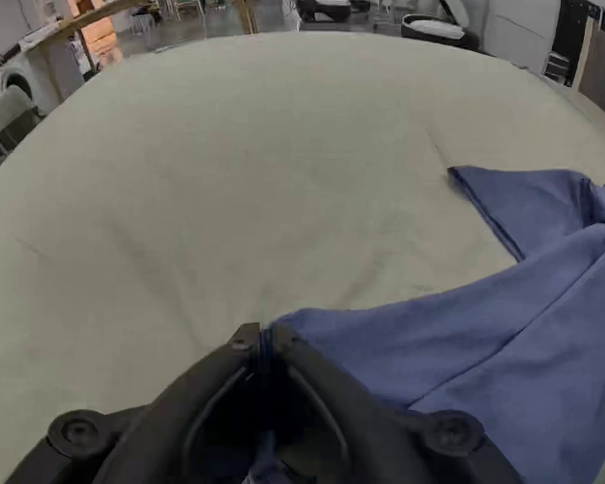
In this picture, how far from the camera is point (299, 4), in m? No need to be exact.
2.32
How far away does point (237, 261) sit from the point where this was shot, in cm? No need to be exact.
20
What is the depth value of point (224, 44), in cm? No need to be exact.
61
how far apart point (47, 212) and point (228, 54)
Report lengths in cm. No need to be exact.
57
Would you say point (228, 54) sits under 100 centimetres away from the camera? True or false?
true
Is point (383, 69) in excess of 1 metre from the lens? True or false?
false
